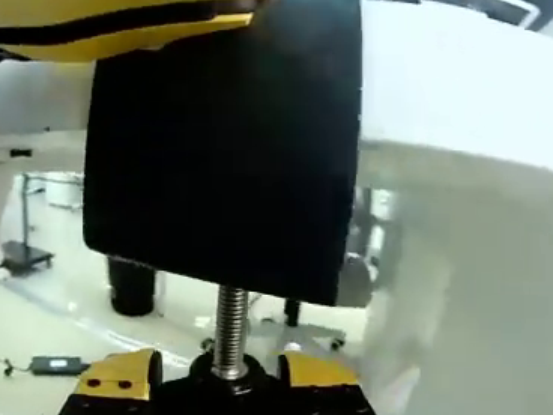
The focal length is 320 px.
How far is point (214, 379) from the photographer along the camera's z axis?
0.083 m

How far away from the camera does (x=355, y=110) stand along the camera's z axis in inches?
1.66

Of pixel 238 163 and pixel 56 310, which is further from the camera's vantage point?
pixel 56 310

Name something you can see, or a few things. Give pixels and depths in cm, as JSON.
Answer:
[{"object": "threaded screw", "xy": [230, 319], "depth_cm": 8.0}]

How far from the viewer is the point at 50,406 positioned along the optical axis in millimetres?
598

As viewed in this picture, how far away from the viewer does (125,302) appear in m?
1.287

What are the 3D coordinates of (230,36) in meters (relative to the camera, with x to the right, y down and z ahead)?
(-0.006, -0.027, 0.044)

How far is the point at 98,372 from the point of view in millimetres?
75

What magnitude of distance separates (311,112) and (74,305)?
5.219 feet

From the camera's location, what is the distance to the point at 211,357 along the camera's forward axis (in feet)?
0.283

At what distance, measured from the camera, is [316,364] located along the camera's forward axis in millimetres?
93

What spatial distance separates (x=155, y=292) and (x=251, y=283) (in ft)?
5.011

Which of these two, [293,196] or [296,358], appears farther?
[296,358]

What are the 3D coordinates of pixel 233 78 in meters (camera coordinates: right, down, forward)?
(-0.006, -0.019, 0.045)

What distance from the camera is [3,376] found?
0.616 m

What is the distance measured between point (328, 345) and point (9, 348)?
1.265 m

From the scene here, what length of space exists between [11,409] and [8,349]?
1.121ft
